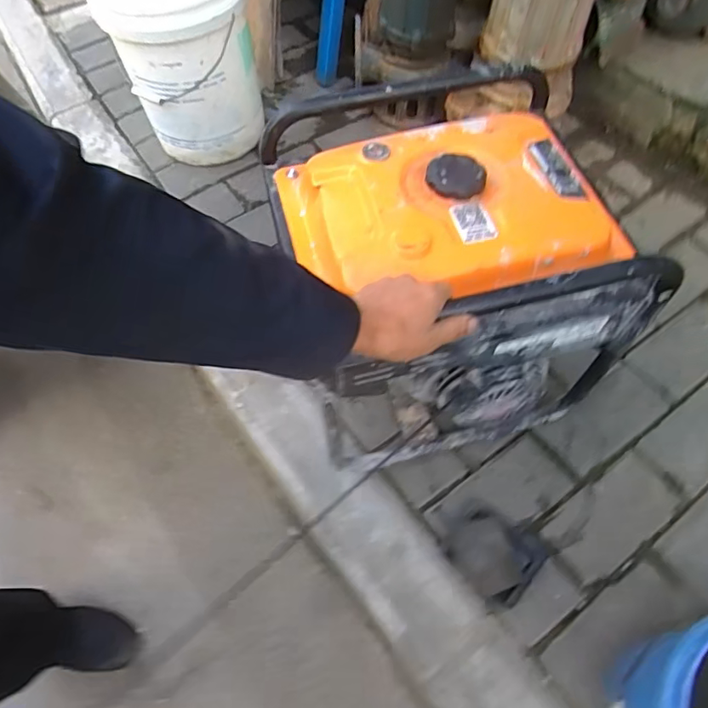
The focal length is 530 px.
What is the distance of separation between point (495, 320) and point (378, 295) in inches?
7.20

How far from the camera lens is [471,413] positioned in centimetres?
80.2

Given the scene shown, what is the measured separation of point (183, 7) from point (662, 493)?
1273 millimetres

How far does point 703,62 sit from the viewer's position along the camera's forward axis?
1276 millimetres

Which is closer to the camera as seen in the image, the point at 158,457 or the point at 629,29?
the point at 158,457

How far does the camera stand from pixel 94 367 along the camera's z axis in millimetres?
1245

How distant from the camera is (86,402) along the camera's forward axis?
1209 millimetres

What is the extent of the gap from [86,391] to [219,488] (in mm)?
412

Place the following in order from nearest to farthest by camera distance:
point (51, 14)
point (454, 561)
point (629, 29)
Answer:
point (454, 561)
point (629, 29)
point (51, 14)

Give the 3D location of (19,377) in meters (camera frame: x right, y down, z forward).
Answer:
(-0.837, 0.058, 1.315)

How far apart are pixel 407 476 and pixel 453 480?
0.082 m

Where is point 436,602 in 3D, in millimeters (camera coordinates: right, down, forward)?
(130, 390, 824)

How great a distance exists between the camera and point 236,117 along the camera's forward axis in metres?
1.252

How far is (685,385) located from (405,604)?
2.211 ft

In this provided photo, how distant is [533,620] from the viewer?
31.43 inches

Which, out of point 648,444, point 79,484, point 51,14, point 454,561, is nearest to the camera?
point 454,561

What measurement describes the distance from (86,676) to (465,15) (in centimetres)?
159.7

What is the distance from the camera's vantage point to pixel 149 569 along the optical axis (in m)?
1.014

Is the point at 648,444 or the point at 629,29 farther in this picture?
the point at 629,29

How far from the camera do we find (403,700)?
900mm

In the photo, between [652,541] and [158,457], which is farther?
[158,457]

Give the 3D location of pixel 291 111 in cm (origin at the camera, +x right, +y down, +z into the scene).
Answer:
(-8.4, -32.7, 70.7)

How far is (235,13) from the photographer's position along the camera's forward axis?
3.525 feet
